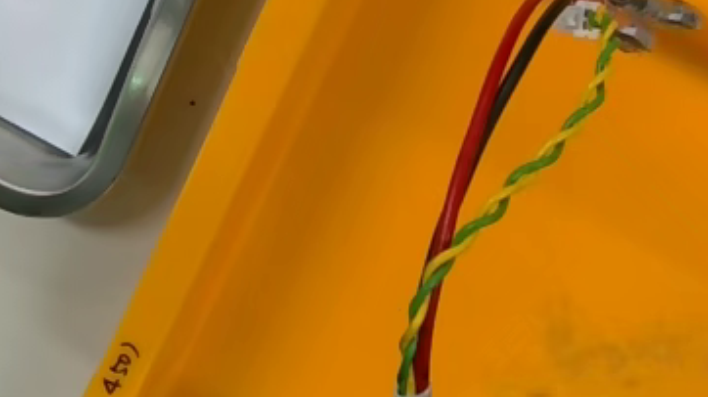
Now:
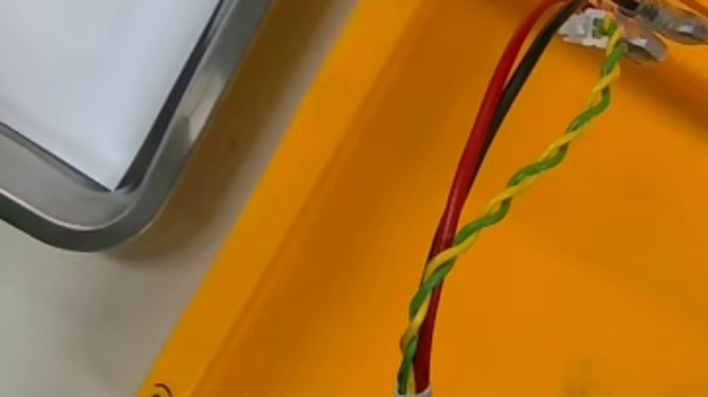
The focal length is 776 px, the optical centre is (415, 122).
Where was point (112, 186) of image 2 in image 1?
[74, 151]
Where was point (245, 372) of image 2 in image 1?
[222, 333]
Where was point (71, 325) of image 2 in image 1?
[44, 297]
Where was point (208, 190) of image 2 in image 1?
[171, 150]
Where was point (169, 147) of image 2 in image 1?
[124, 108]
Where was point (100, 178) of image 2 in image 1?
[60, 143]
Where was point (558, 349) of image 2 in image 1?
[537, 290]
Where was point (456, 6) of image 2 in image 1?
out of view
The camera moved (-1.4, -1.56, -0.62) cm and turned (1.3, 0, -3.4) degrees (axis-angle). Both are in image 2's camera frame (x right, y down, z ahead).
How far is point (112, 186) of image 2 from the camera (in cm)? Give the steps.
Match in image 1: (74, 151)
Lens distortion: small
Corrected for the turn = (74, 151) rotated by (-1.3, 0, 3.4) degrees = (72, 148)
Disparity in x = 72 − 112 = -40 px
Pixels from centre = 72 − 415 = -343 px
Depth = (focal length × move right − pixels from centre × move ahead) ÷ disparity = (776 × (-1.4) − (-343) × (-0.62)) ÷ (-40) = (-1086.4 − 212.66) ÷ (-40) = -1299.06 ÷ (-40) = 32.5 cm
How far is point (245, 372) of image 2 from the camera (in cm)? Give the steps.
Match in image 1: (222, 333)
Lens distortion: small
Corrected for the turn = (222, 333) rotated by (-1.3, 0, 3.4) degrees = (208, 340)
Disparity in x = 208 − 245 = -37 px
Pixels from centre = 208 − 415 = -207 px
Depth = (focal length × move right − pixels from centre × move ahead) ÷ disparity = (776 × (-1.4) − (-207) × (-0.62)) ÷ (-37) = (-1086.4 − 128.34) ÷ (-37) = -1214.74 ÷ (-37) = 32.8 cm
